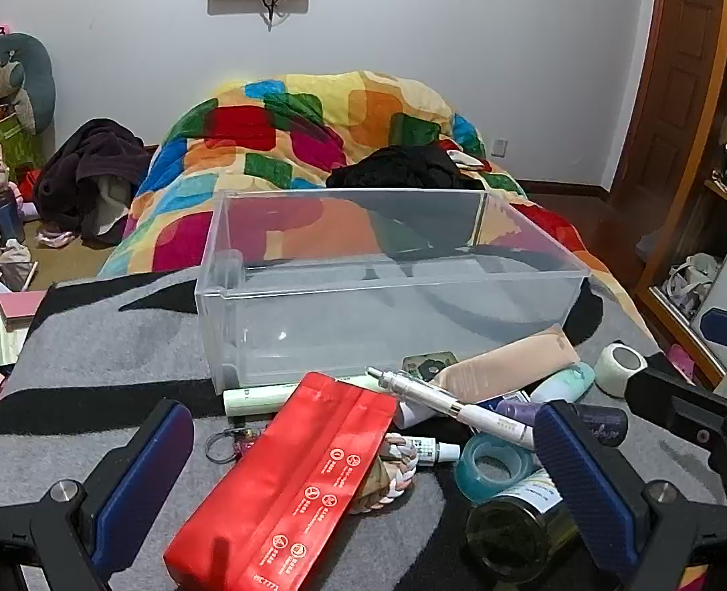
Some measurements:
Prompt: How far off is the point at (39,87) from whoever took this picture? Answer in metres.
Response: 1.132 m

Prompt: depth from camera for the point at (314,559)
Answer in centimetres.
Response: 13.3 cm

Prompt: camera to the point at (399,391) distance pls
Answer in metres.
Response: 0.217 m

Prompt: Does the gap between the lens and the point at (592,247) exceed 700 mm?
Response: yes

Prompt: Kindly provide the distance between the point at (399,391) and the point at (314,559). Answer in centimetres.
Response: 10.5 cm

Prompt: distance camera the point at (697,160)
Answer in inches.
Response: 39.5 in

